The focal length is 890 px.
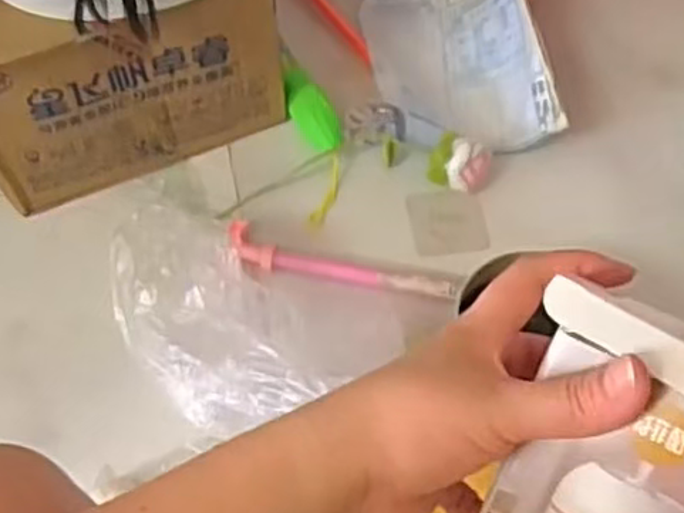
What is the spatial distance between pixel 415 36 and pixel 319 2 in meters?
0.113

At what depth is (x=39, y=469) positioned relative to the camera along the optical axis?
0.362 meters

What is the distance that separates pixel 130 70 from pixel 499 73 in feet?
1.236

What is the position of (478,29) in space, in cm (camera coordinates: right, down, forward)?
(14.3, -24.0, 93.9)

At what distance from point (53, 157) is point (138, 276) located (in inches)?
6.65

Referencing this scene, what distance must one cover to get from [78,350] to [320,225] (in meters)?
0.251

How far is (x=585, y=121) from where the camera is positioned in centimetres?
91.6

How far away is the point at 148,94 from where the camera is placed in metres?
0.799

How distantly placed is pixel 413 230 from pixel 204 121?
0.751ft

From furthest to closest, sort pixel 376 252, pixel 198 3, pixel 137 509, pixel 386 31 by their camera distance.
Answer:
pixel 386 31, pixel 376 252, pixel 198 3, pixel 137 509

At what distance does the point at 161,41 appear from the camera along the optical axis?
749 millimetres

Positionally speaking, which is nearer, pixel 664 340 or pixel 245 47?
pixel 664 340

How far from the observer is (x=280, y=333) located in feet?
2.279

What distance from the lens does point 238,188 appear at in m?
0.871

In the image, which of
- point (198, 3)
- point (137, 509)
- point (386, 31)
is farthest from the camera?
point (386, 31)

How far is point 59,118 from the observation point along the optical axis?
0.776 m

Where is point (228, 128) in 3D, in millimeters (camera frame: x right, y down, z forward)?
(-114, -128, 878)

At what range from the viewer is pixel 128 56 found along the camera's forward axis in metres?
0.751

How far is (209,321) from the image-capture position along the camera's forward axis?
690 millimetres

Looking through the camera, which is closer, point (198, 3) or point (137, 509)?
point (137, 509)

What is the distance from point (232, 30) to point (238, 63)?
0.037 metres

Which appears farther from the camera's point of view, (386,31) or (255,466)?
(386,31)

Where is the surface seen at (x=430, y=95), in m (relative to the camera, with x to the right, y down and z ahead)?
(0.092, -0.168, 0.934)
